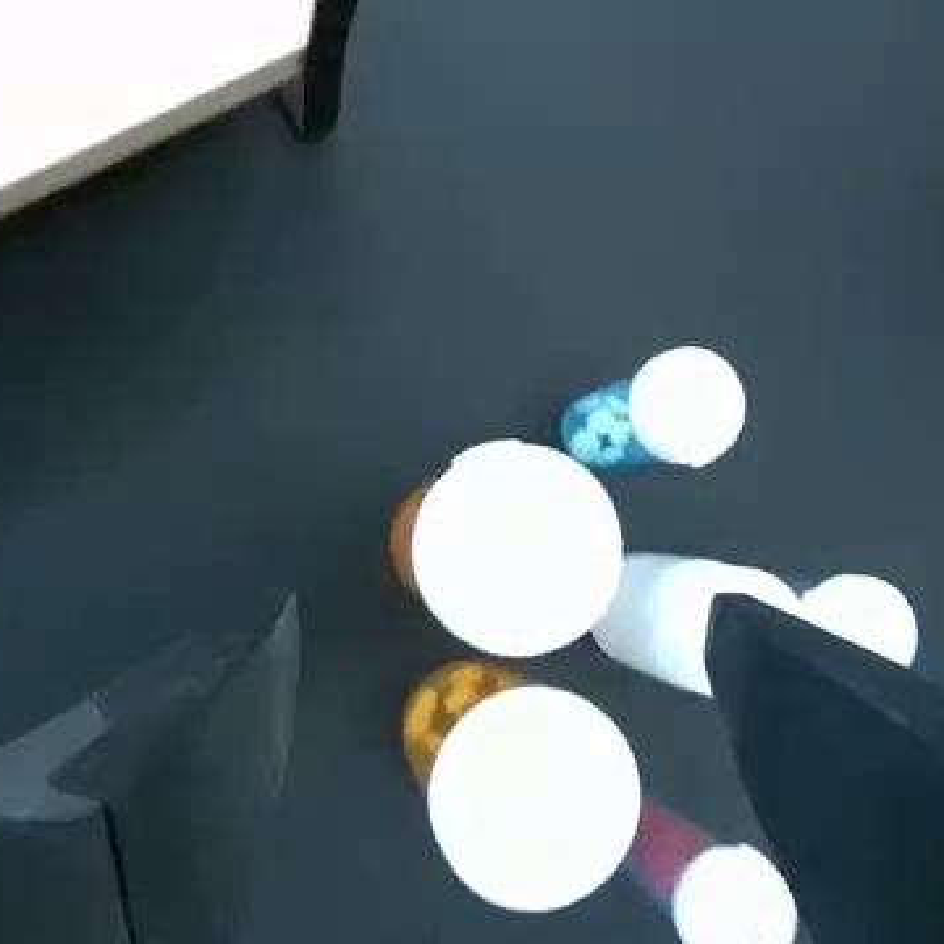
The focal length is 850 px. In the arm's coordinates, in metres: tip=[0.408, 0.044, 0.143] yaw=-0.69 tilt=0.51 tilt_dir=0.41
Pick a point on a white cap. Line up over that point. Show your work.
White cap: pixel (536, 790)
Where the gripper would land: (342, 593)
Error right in the image ≈ 0.032 m
Error up in the image ≈ -0.042 m
Image right, in the arm's axes = (cos(yaw), sin(yaw)) = (cos(-0.69), sin(-0.69)) = (0.771, -0.637)
Image up, in the arm's axes = (-sin(yaw), cos(yaw)) = (0.637, 0.771)
Move = error right · image right + error up · image up = 0.032 · (0.771, -0.637) + (-0.042) · (0.637, 0.771) = (-0.002, -0.053) m
New position = tip + move = (0.408, 0.044) + (-0.002, -0.053) = (0.406, -0.009) m
Length of the move = √((-0.002)² + (-0.053)²) = 0.053 m
Lined up before the move (within 0.02 m)? 0.053 ≥ 0.02, so no
